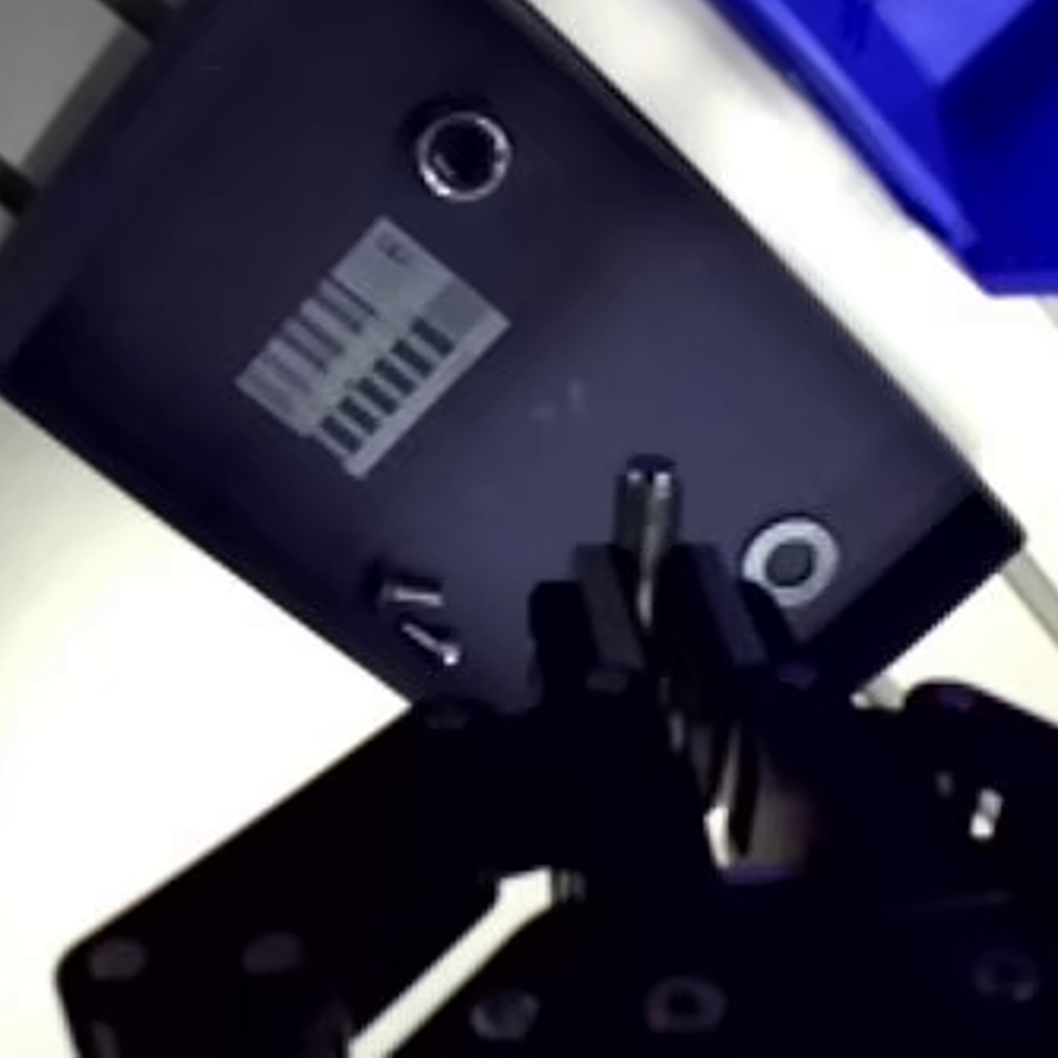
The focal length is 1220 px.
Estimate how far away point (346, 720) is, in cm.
30.2
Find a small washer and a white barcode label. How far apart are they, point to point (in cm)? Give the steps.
Small washer: pixel (790, 540), depth ≈ 27.8 cm
White barcode label: pixel (391, 331), depth ≈ 25.9 cm
Difference in the image plane ≈ 10.4 cm
Depth difference = 27.8 − 25.9 = 1.9 cm
Straight-line distance = √(difference in the image plane² + depth difference²) = √(10.4² + 1.9²) = 10.6 cm
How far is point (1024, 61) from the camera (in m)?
0.23
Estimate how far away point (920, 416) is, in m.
0.24
